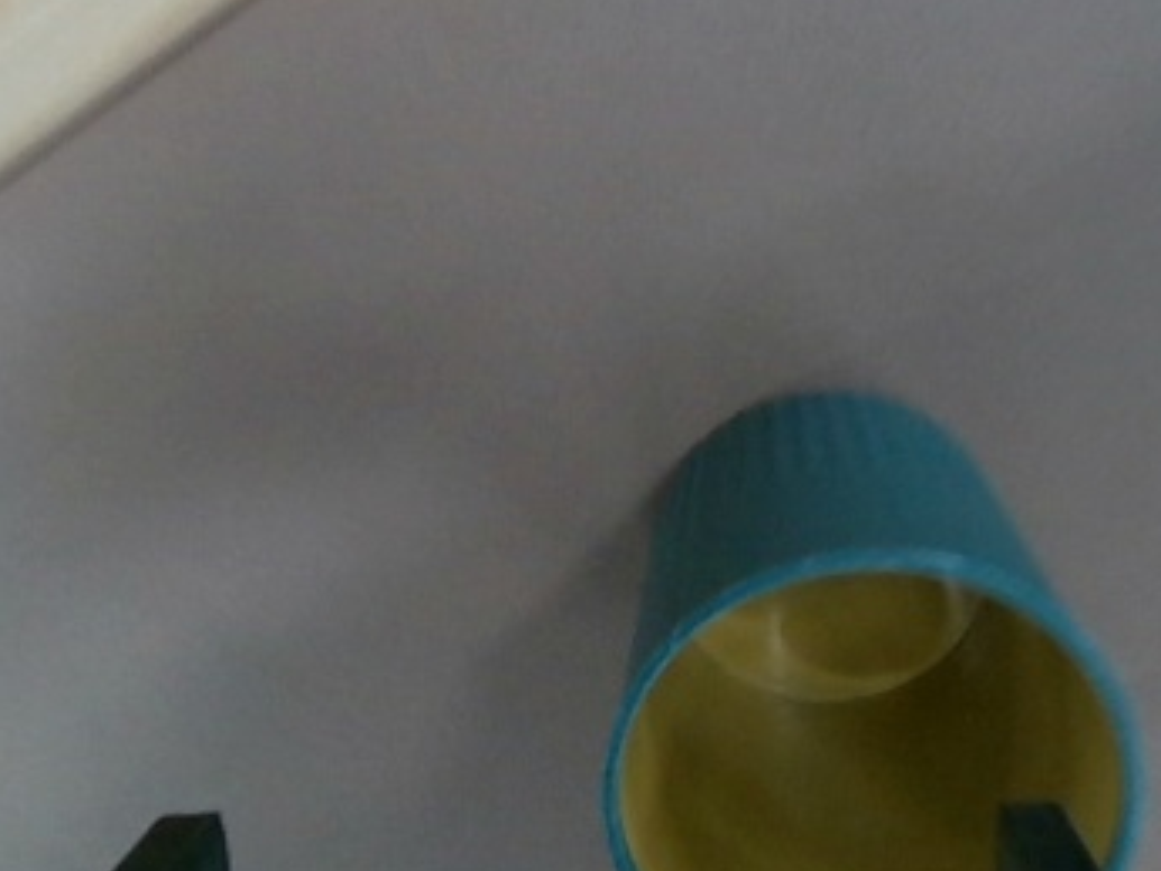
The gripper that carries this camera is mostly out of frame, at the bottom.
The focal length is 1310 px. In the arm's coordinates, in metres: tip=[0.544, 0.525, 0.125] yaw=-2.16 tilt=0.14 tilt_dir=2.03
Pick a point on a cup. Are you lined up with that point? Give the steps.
Cup: at (863, 670)
Where the gripper would land: (643, 700)
Error right in the image ≈ 0.039 m
Error up in the image ≈ -0.033 m, after correcting for the viewing angle (in raw pixels, the point is above the landing spot)
Image right, in the arm's axes = (cos(yaw), sin(yaw)) = (cos(-2.16), sin(-2.16)) = (-0.556, -0.831)
Image up, in the arm's axes = (-sin(yaw), cos(yaw)) = (0.831, -0.556)
Move = error right × image right + error up × image up = 0.039 × (-0.556, -0.831) + (-0.033) × (0.831, -0.556) = (-0.049, -0.014) m
Target = tip + move = (0.544, 0.525) + (-0.049, -0.014) = (0.495, 0.511) m
Length of the move = √((-0.049)² + (-0.014)²) = 0.051 m
Lined up (within 0.02 m)? 0.051 ≥ 0.02, so no
